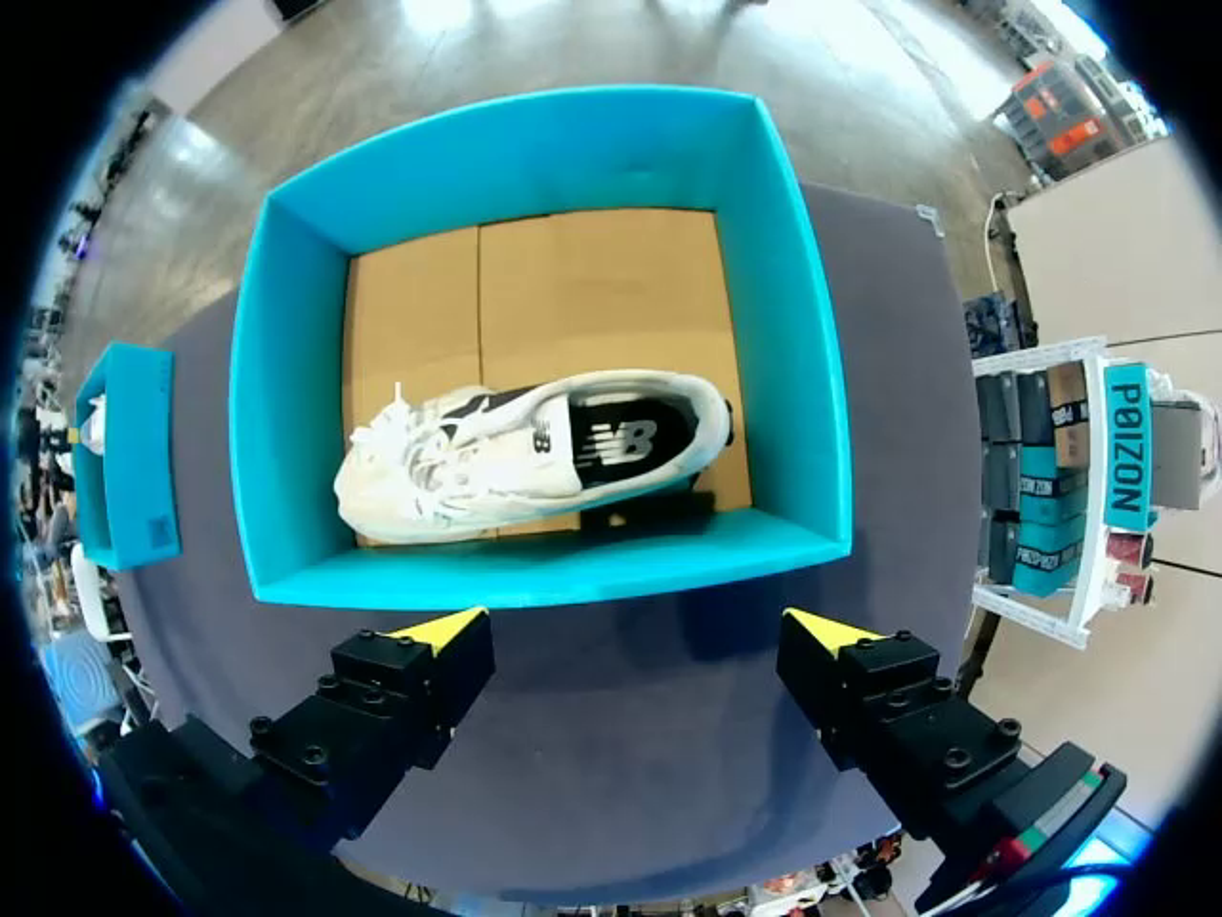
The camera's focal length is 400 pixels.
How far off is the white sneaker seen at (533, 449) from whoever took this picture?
0.208 m
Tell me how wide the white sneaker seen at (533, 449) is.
0.070 m
